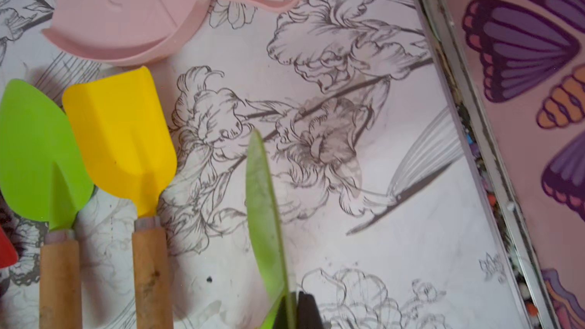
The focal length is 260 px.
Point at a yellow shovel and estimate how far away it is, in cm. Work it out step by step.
Position in the image: (114, 108)
Edges: (104, 79), (171, 302)
Size in pixels = sqrt((171 - 104)**2 + (302 - 79)**2) = 233 px
True size ~ 15.7 cm
Depth = focal length * true size / size in pixels = 260 * 15.7 / 233 = 17.5 cm
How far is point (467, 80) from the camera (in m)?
0.25
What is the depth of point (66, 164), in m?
0.20
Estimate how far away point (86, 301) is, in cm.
20.1
